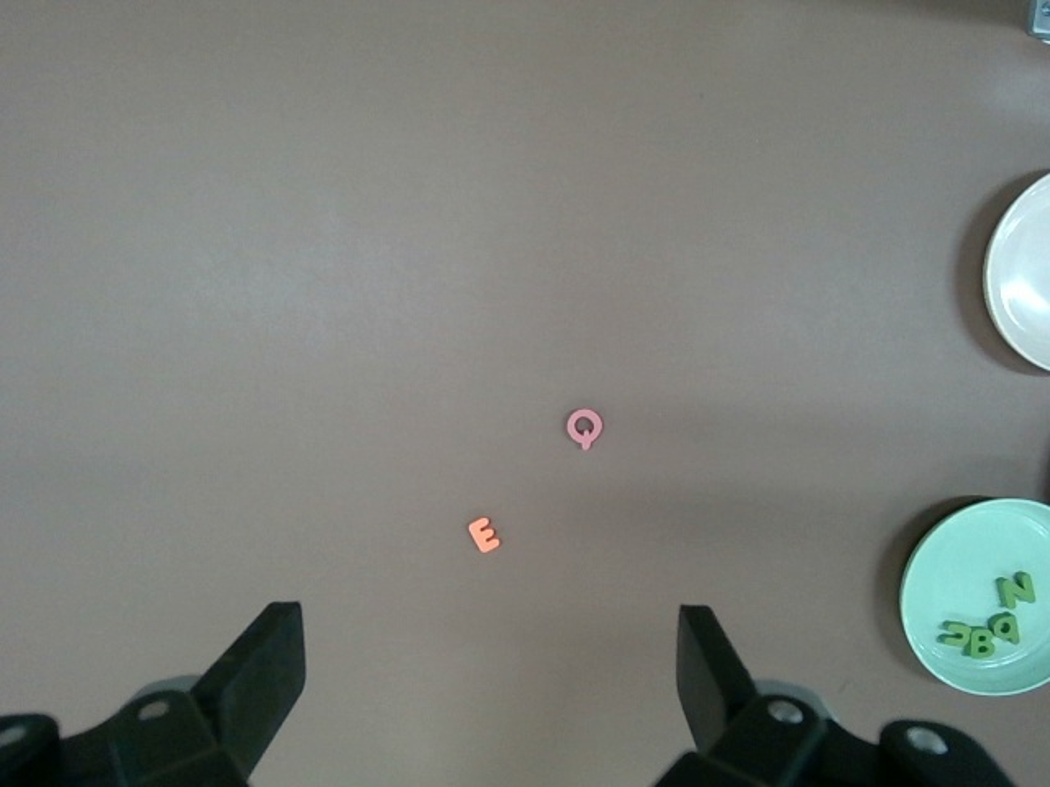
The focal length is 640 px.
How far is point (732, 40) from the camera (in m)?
0.587
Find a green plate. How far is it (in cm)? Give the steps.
Pixel: (993, 540)
Endpoints: (975, 504), (975, 692)
Apparent size = 692 - 504 = 188 px
Physical size: about 18.8 cm
Distance from the camera = focal length * physical size / apparent size = 640 * 18.8 / 188 = 64.0 cm
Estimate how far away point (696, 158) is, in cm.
59.6
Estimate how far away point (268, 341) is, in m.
0.604
